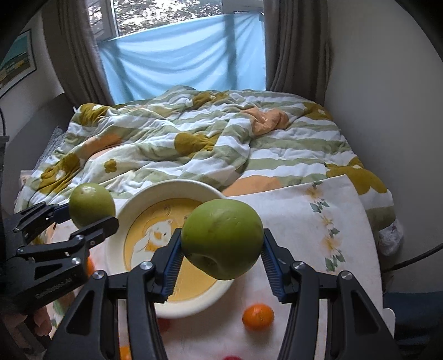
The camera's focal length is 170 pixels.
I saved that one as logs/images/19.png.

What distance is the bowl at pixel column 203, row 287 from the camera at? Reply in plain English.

About 188mm from the camera.

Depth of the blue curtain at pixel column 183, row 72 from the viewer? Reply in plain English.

I'd estimate 1078mm.

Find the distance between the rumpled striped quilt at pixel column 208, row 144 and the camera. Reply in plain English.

I'd estimate 601mm.

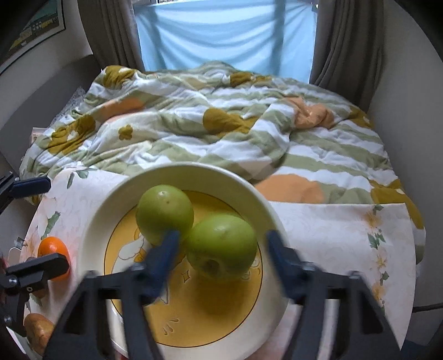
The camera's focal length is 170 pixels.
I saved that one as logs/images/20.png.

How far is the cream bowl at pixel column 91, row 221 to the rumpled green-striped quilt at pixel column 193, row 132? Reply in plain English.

roughly 452mm

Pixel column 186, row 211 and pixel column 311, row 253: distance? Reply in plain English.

Estimated: 129mm.

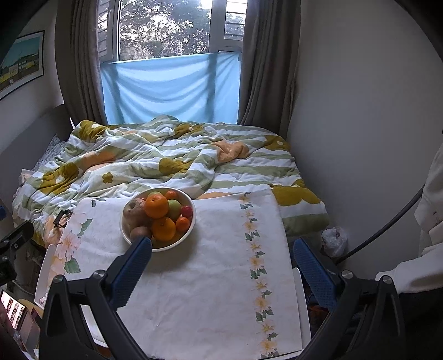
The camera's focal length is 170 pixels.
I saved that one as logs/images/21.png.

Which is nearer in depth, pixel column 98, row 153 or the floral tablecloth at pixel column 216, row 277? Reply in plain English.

The floral tablecloth at pixel column 216, row 277 is nearer the lens.

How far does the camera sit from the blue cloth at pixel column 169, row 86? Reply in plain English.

That's 1268mm.

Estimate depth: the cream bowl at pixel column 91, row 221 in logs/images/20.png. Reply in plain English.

It's 139mm away.

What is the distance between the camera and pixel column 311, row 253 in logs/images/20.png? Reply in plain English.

147mm or so.

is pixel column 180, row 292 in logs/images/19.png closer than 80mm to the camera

No.

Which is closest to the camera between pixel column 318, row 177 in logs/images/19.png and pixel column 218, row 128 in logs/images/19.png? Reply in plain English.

Pixel column 318, row 177 in logs/images/19.png is nearer the lens.

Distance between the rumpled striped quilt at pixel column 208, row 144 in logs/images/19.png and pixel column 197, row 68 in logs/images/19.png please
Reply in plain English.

I get 907mm.

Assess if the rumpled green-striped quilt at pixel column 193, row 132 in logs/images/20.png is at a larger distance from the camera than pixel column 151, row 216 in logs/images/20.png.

Yes.

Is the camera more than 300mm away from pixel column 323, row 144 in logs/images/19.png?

Yes.

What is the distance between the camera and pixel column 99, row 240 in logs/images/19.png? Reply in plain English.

111mm or so.

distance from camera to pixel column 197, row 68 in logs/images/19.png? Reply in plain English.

Approximately 1064mm.

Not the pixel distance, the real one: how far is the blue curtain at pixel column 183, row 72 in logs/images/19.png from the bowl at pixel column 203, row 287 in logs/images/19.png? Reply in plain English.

Approximately 1396mm.

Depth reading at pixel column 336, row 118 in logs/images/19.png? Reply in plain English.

I'd say 851mm.

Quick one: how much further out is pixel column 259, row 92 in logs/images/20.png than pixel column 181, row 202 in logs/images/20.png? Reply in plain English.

Something like 540mm.

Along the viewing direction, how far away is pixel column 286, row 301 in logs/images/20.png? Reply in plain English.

Its depth is about 98mm.

